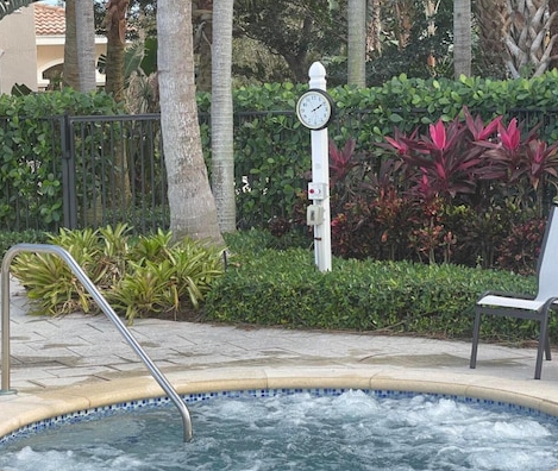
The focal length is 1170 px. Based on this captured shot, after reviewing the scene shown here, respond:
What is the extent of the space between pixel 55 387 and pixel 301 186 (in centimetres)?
695

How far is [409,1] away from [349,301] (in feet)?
93.7

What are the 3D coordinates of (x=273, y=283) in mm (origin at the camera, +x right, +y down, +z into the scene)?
(-55, 442, 10711)

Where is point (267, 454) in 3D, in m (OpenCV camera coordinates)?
(-0.07, 1.35, 7.17)

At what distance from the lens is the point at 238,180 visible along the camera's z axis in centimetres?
1543

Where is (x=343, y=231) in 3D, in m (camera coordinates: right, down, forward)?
(0.70, -0.04, 12.67)

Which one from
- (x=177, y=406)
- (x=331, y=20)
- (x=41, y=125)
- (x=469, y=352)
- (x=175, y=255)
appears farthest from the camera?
(x=331, y=20)

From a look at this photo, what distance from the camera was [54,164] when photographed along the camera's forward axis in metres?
16.3

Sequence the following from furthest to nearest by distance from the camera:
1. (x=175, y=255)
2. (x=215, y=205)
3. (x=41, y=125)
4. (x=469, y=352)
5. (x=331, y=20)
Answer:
1. (x=331, y=20)
2. (x=41, y=125)
3. (x=215, y=205)
4. (x=175, y=255)
5. (x=469, y=352)

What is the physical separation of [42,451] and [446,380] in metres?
2.80

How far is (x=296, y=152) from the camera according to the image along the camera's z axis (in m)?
14.8

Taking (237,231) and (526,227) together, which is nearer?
(526,227)

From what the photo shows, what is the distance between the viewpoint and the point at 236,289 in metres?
10.9

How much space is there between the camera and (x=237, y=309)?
10.9 meters

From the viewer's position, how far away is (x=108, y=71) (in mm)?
20229

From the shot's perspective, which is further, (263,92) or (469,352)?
(263,92)

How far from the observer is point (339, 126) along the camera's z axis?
14.3 meters

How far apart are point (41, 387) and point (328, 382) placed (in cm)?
203

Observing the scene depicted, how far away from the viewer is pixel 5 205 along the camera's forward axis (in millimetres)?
16559

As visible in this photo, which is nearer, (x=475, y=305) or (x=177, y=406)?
(x=177, y=406)

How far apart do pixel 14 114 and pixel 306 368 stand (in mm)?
9138

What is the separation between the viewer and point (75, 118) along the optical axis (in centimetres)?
1568

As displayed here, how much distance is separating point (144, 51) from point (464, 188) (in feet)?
45.5
